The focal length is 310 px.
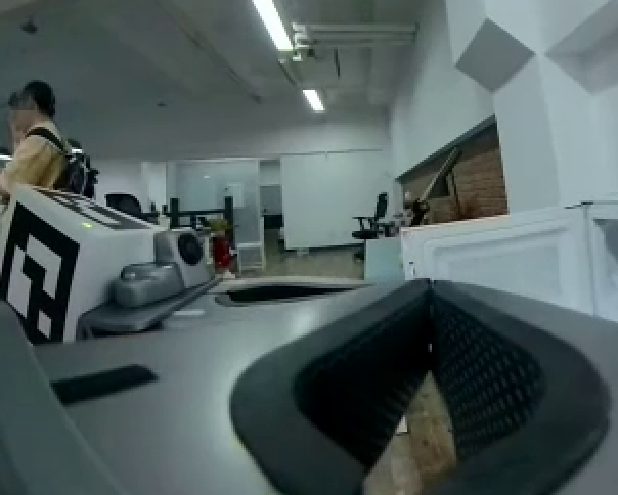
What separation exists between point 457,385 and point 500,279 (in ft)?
1.62

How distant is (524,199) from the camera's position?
36.15 inches

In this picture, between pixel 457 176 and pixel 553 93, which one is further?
pixel 457 176

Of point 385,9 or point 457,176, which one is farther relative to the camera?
point 385,9

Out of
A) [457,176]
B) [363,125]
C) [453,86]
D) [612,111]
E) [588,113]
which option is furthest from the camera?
[363,125]

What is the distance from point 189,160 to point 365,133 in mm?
2953

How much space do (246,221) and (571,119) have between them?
16.319 ft

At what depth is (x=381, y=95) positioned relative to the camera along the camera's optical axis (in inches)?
173.24

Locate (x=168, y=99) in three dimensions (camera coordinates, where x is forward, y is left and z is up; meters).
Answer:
(5.382, 2.674, 2.398)

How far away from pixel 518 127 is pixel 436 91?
151.7 centimetres

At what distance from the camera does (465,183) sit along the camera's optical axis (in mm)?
2131

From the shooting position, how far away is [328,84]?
439.1cm

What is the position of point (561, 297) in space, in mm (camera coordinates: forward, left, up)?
(473, -448, -132)

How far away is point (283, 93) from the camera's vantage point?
481.1 cm

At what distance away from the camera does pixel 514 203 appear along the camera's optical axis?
100.8 centimetres

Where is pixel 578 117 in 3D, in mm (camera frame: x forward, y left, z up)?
(627, -787, 345)

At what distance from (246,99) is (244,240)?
7.404 ft

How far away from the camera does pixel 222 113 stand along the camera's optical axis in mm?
5063

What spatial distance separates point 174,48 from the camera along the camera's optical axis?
388.0cm

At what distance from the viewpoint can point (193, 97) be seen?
5.11 meters

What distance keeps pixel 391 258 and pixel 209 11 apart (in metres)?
3.42

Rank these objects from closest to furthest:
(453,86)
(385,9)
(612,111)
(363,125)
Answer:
1. (612,111)
2. (453,86)
3. (385,9)
4. (363,125)
